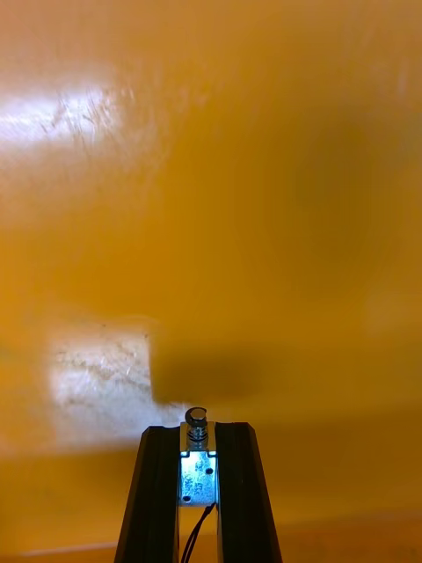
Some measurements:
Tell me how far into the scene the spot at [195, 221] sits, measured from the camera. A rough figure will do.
It's about 9 cm away.
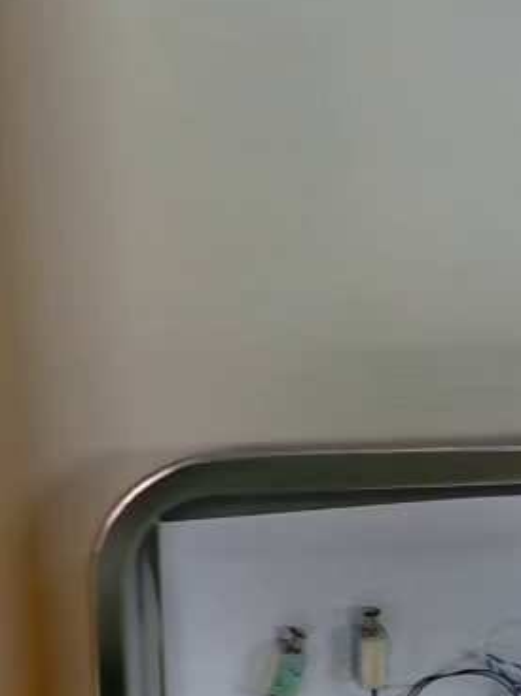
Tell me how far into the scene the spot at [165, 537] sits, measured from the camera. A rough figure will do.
It's about 24 cm away.
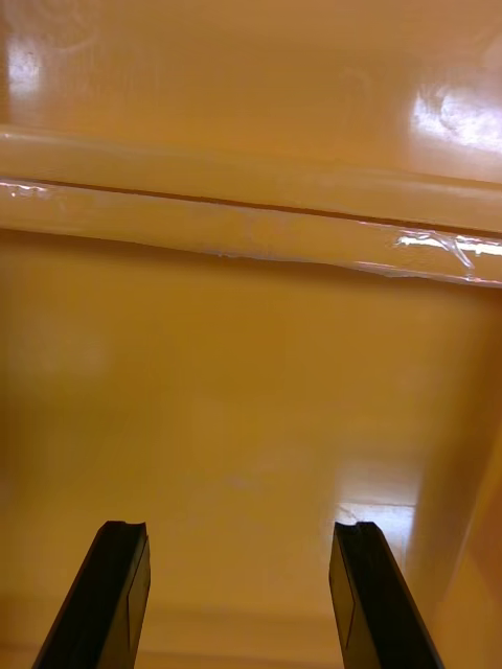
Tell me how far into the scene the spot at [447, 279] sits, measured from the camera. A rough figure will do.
It's about 14 cm away.
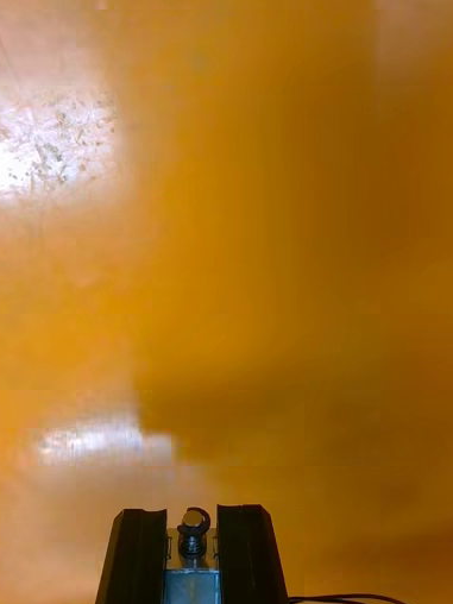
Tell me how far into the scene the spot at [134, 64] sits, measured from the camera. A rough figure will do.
It's about 9 cm away.
